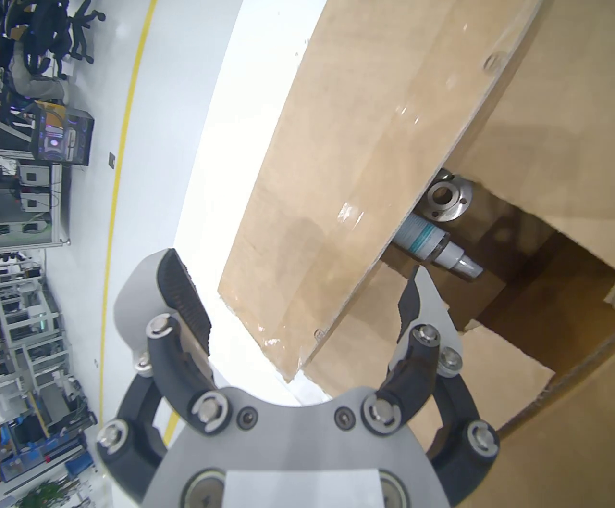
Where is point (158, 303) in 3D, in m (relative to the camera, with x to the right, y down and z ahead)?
(-0.050, 0.017, 0.080)

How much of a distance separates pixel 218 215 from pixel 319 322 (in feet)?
1.188

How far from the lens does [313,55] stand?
0.144 metres

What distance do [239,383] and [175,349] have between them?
19.80 inches

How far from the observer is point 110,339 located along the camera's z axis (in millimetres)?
2423

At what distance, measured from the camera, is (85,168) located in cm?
215.5

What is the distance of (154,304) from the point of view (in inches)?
3.15

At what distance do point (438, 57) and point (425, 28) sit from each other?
0.020 metres

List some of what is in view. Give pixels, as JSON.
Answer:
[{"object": "tube", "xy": [425, 239]}]

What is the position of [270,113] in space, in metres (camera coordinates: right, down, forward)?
(-0.045, -0.223, 0.353)

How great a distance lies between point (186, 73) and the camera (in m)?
1.298

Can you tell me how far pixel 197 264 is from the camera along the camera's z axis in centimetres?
50.4

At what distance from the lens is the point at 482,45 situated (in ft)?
0.314

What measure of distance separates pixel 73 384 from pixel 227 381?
195.73 inches

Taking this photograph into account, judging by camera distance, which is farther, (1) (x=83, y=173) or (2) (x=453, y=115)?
(1) (x=83, y=173)

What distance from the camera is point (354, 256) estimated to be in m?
0.134

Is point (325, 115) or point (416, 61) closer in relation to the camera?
point (416, 61)

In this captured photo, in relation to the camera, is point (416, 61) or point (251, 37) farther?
point (251, 37)
